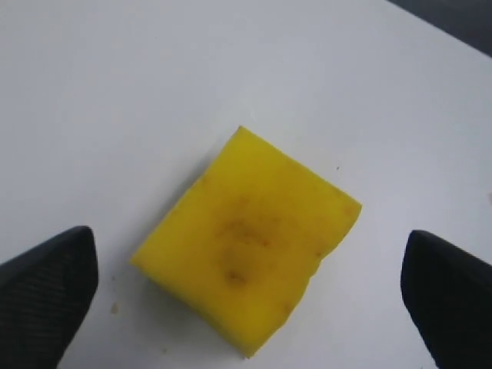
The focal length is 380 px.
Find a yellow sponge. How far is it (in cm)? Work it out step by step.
Pixel: (238, 250)
Edge pixels: (193, 308), (307, 168)
Size in the image = sqrt((307 - 193)^2 + (308 - 168)^2) = 181 px
Real size ≈ 12.1 cm
Depth = focal length * real size / size in the image = 380 * 12.1 / 181 = 25.4 cm
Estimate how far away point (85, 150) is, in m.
0.332
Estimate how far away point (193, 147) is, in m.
0.340
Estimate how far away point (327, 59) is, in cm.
38.4
